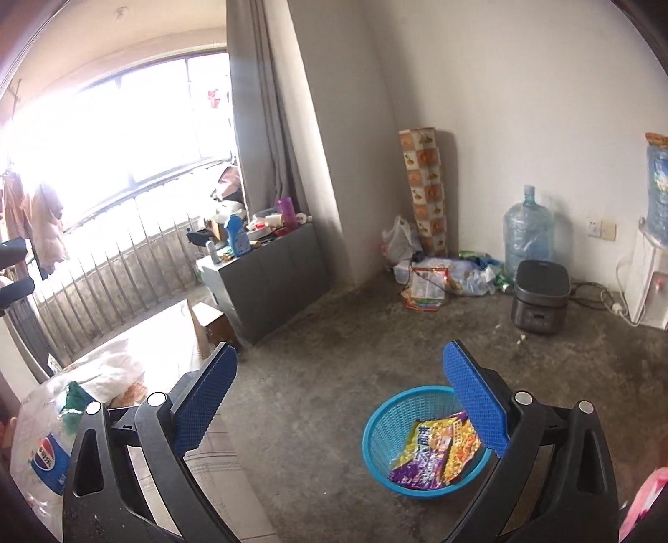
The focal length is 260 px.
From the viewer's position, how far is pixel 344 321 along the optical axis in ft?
3.740

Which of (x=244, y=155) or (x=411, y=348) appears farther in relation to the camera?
(x=244, y=155)

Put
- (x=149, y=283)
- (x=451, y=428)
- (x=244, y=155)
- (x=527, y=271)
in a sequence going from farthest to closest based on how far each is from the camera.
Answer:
1. (x=149, y=283)
2. (x=244, y=155)
3. (x=527, y=271)
4. (x=451, y=428)

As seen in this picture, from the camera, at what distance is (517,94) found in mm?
760

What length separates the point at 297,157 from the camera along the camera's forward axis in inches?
50.73

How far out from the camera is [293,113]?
3.718 feet

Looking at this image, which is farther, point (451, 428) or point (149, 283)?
point (149, 283)

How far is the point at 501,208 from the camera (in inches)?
44.32

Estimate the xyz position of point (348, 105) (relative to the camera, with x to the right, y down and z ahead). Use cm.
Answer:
(3.2, -88.6, 111.7)

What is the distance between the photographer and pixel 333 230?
132.4 centimetres

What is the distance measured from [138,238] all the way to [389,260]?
6.718ft

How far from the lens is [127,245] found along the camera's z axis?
63.79 inches

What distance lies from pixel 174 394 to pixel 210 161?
7.982ft

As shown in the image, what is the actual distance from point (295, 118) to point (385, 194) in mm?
655

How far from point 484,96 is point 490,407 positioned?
1.401m

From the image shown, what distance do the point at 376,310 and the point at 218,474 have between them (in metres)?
1.020

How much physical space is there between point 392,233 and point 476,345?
2.455 feet

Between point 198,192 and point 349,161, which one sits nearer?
point 349,161

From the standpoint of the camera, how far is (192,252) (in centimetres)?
203.5

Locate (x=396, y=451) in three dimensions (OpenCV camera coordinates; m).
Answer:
(0.123, 0.400, 0.478)

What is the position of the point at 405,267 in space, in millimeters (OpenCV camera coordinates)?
(311, -42, 1254)

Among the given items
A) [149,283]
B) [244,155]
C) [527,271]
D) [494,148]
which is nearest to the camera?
[527,271]

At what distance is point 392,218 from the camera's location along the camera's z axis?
1453 millimetres
